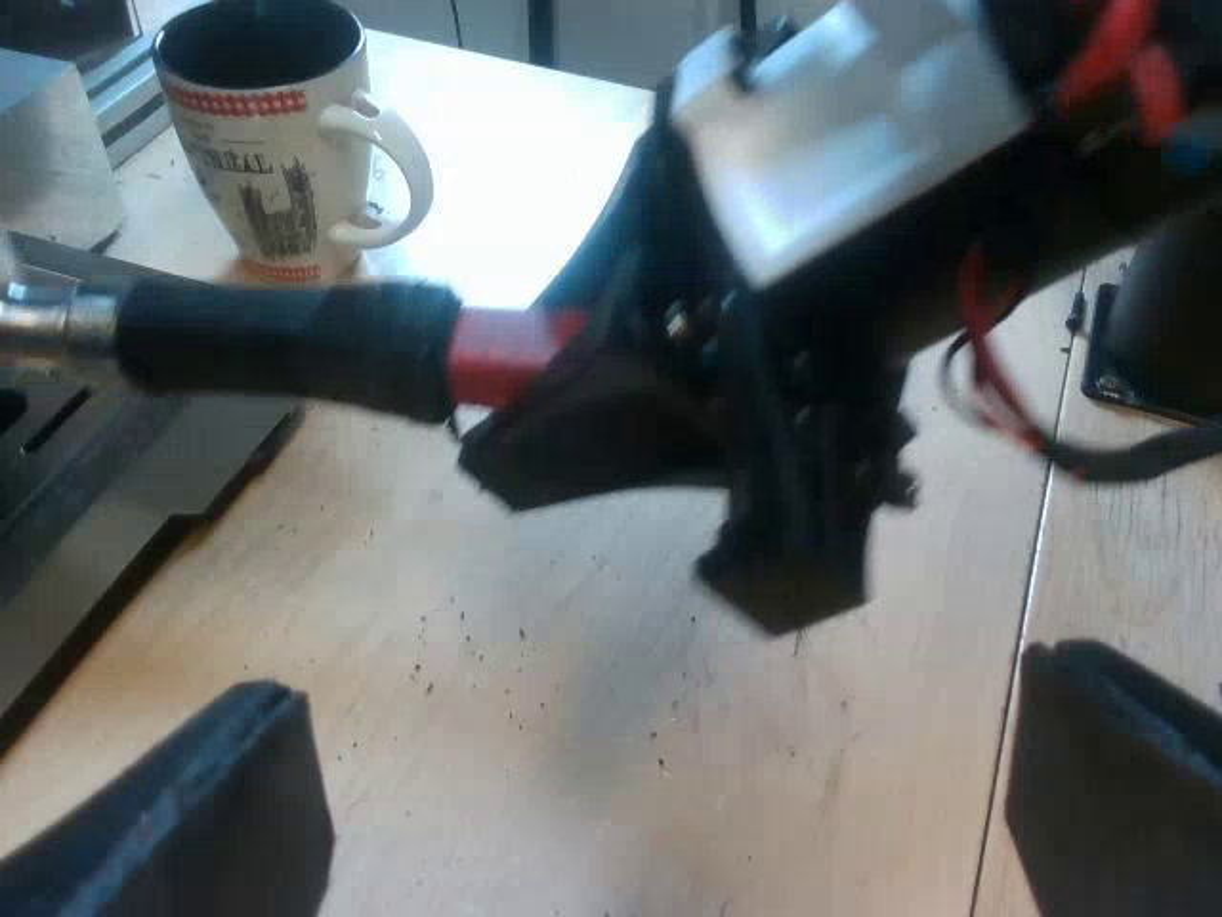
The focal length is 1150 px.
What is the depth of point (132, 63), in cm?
59.0
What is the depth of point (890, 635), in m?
0.393
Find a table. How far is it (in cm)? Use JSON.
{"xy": [573, 726], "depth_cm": 36.5}
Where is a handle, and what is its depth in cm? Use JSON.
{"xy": [287, 344], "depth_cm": 25.0}
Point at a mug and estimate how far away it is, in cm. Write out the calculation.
Position in the image: (268, 144)
Endpoints: (195, 176), (368, 90)
Apparent size = √((368 - 195)² + (176 - 90)²) = 193 px
Actual size ≈ 7.9 cm
Depth = focal length · actual size / apparent size = 1150 · 7.9 / 193 = 47.1 cm
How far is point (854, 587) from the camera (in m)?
0.172
